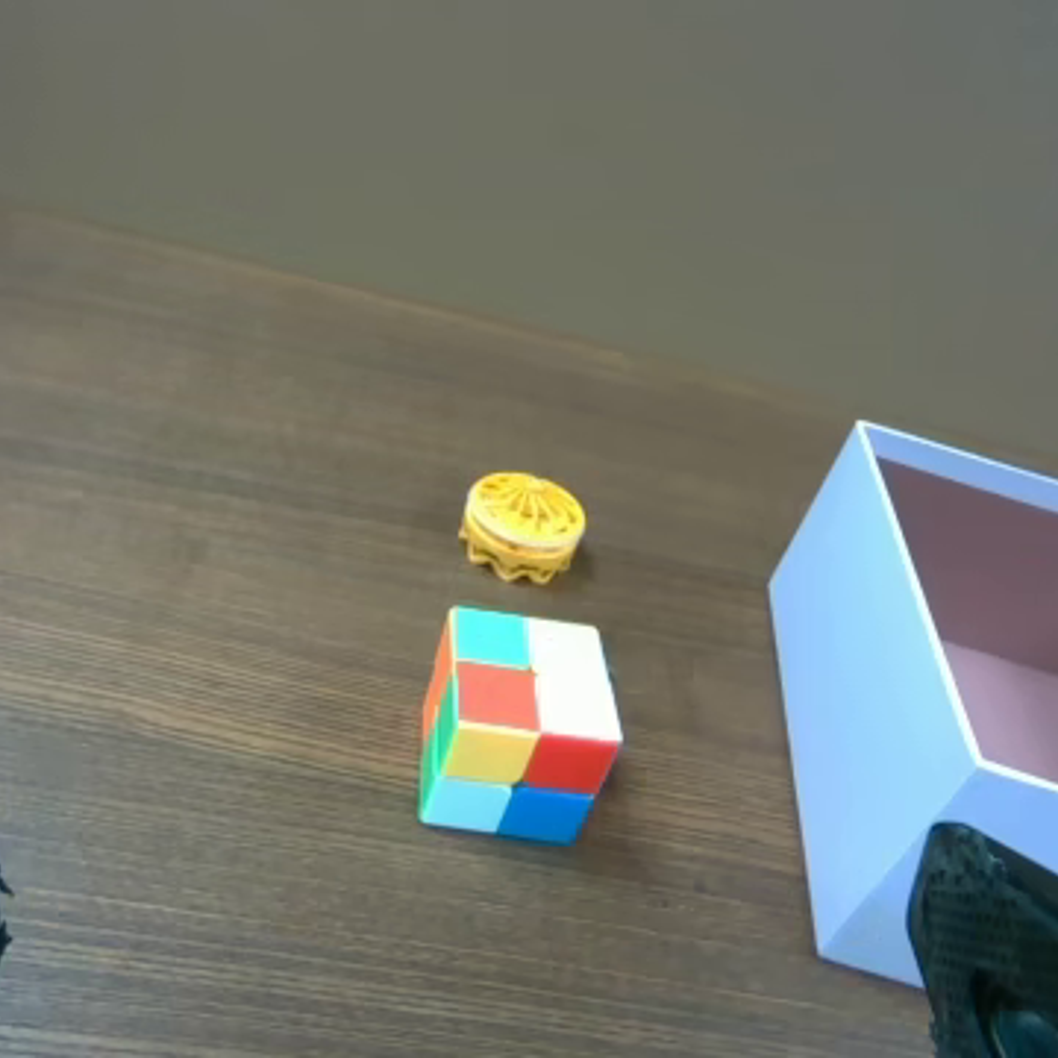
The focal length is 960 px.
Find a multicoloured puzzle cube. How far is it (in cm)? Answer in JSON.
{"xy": [521, 730], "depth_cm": 27.1}
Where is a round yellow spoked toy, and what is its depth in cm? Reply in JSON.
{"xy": [521, 530], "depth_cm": 39.5}
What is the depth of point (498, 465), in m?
0.476
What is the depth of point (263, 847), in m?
0.278
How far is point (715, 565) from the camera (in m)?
0.449
